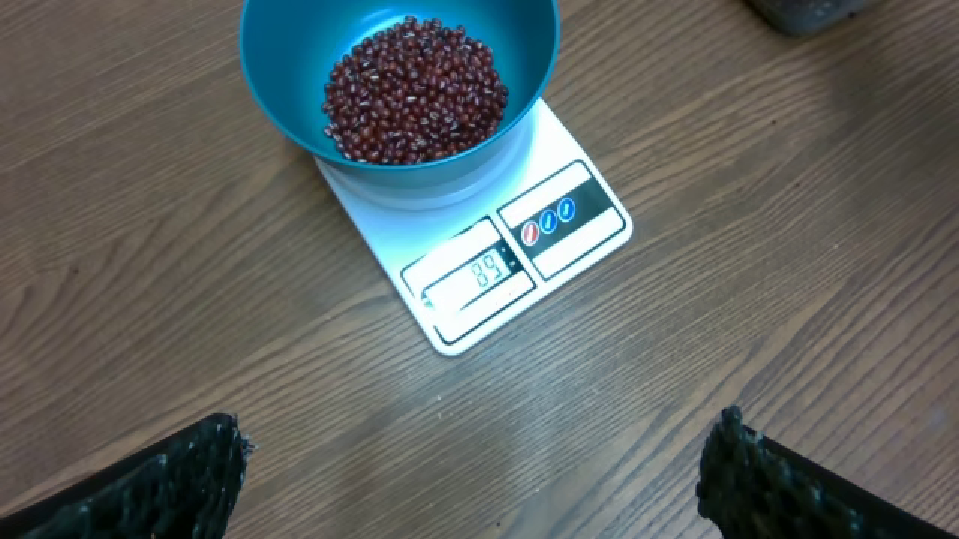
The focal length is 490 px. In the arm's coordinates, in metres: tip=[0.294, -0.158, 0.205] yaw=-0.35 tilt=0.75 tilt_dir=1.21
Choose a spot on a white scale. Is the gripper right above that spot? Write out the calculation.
White scale: at (484, 244)
Going straight down, the gripper lands at: (475, 424)
Error right in the image ≈ 0.004 m
Error up in the image ≈ 0.110 m
Image right, in the arm's axes = (cos(yaw), sin(yaw)) = (cos(-0.35), sin(-0.35)) = (0.939, -0.343)
Image up, in the arm's axes = (-sin(yaw), cos(yaw)) = (0.343, 0.939)
Move = error right × image right + error up × image up = 0.004 × (0.939, -0.343) + 0.110 × (0.343, 0.939) = (0.041, 0.102) m
Goal = tip + move = (0.294, -0.158) + (0.041, 0.102) = (0.335, -0.056) m
Length of the move = √(0.041² + 0.102²) = 0.110 m
Lined up (within 0.02 m)? 0.110 ≥ 0.02, so no
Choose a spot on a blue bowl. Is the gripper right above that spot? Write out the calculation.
Blue bowl: at (297, 32)
Going straight down, the gripper lands at: (475, 424)
Error right in the image ≈ -0.110 m
Error up in the image ≈ 0.223 m
Image right, in the arm's axes = (cos(yaw), sin(yaw)) = (cos(-0.35), sin(-0.35)) = (0.939, -0.343)
Image up, in the arm's axes = (-sin(yaw), cos(yaw)) = (0.343, 0.939)
Move = error right × image right + error up × image up = -0.110 × (0.939, -0.343) + 0.223 × (0.343, 0.939) = (-0.027, 0.247) m
Goal = tip + move = (0.294, -0.158) + (-0.027, 0.247) = (0.267, 0.089) m
Length of the move = √((-0.027)² + 0.247²) = 0.248 m
Lined up (within 0.02 m)? 0.248 ≥ 0.02, so no
